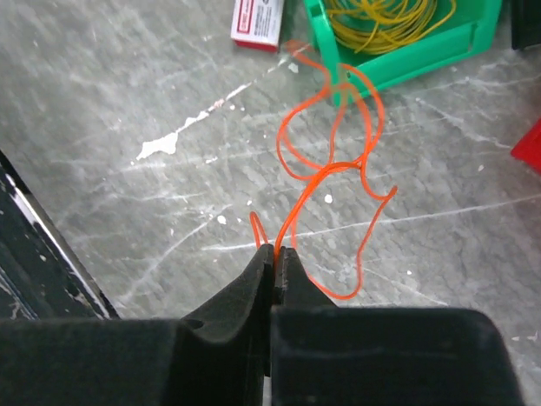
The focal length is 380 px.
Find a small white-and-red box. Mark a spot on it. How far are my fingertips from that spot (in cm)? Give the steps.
Where the fingertips would meet: pixel (279, 254), depth ≈ 14.9 cm
Small white-and-red box: pixel (255, 34), depth ≈ 29.0 cm
Forward = object depth - fingertip depth = 29.0 - 14.9 = 14.1 cm
Right of the fingertips ≈ -2.4 cm
Down from the fingertips ≈ -15.2 cm
Distance = √(forward² + right² + down²) = √(14.1² + (-2.4)² + (-15.2)²) = 20.9 cm
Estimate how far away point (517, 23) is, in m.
0.273
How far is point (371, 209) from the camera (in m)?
0.326
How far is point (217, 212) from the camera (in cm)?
33.2
